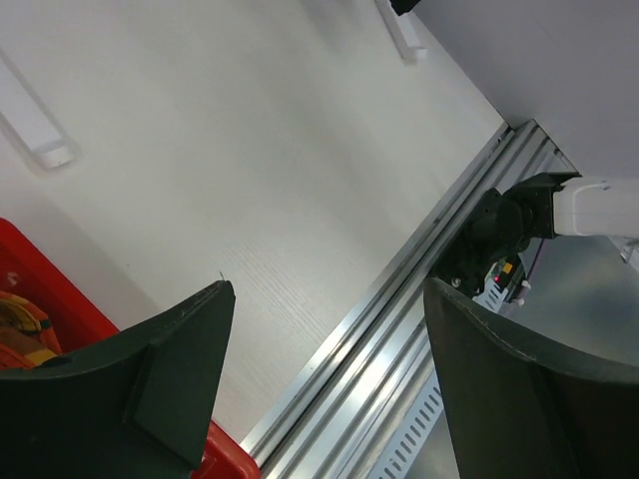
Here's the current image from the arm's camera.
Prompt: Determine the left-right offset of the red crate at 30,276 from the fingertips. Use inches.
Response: 8.5 in to the left.

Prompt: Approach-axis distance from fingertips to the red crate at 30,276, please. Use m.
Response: 0.076 m.

